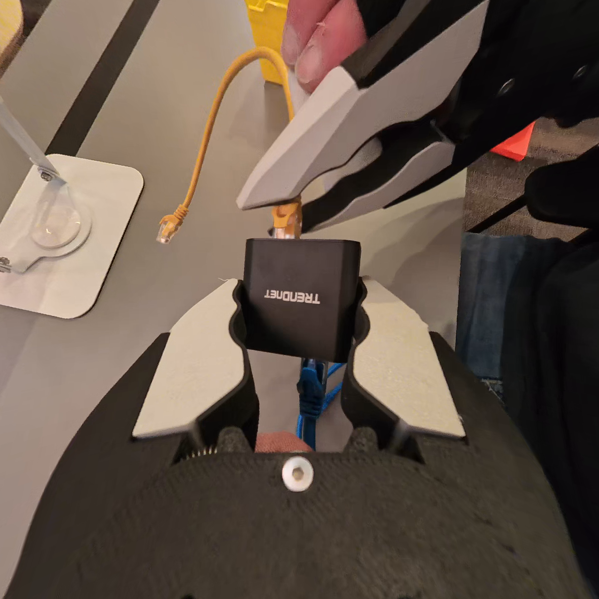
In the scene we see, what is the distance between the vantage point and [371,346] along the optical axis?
0.083 metres

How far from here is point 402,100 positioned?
9.0 cm

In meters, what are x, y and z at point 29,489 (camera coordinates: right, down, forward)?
(-0.291, 0.205, 0.271)

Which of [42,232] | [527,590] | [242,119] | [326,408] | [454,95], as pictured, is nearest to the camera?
[527,590]

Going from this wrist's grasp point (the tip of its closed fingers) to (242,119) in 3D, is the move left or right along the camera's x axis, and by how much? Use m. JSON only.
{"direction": "left", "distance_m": 0.089}

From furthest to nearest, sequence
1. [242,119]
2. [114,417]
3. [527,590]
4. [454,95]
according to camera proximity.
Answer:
1. [242,119]
2. [454,95]
3. [114,417]
4. [527,590]

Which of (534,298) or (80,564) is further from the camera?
(534,298)

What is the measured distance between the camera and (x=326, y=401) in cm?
28.5

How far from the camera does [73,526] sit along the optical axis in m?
0.046

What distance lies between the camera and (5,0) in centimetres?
21.8

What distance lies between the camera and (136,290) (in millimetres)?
325

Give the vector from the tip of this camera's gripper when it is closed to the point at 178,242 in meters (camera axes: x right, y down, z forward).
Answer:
(-0.164, -0.067, 0.198)

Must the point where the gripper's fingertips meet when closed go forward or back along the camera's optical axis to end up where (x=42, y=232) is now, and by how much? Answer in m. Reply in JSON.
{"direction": "forward", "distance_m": 0.188}

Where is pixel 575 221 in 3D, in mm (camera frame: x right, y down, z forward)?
(303, -86, 276)

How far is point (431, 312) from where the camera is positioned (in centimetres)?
31.5

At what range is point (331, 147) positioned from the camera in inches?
3.72

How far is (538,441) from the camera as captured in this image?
264 mm

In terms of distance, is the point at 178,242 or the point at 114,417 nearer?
the point at 114,417

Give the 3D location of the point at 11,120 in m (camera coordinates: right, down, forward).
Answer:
(-0.304, -0.188, 0.265)

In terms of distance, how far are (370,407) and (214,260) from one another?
1.016ft

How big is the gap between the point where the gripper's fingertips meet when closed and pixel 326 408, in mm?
202

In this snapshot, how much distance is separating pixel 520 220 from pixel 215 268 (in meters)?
1.401

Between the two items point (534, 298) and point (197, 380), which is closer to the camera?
point (197, 380)

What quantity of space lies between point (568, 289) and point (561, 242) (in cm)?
12.4

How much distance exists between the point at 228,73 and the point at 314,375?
161 mm

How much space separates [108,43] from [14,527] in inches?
27.53

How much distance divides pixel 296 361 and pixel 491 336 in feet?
0.818
